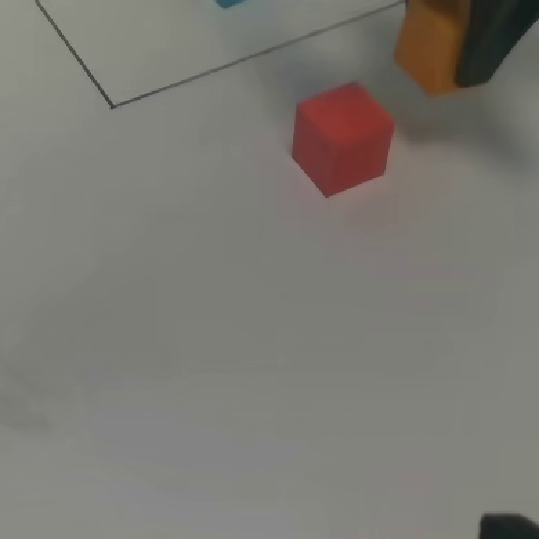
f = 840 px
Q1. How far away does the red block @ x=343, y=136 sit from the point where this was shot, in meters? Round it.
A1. roughly 0.45 meters

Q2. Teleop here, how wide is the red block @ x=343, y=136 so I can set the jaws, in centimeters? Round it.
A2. roughly 6 centimeters

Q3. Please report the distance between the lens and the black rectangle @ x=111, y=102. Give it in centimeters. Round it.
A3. roughly 53 centimeters

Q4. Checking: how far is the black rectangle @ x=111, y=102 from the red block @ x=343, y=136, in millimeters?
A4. roughly 157 millimeters

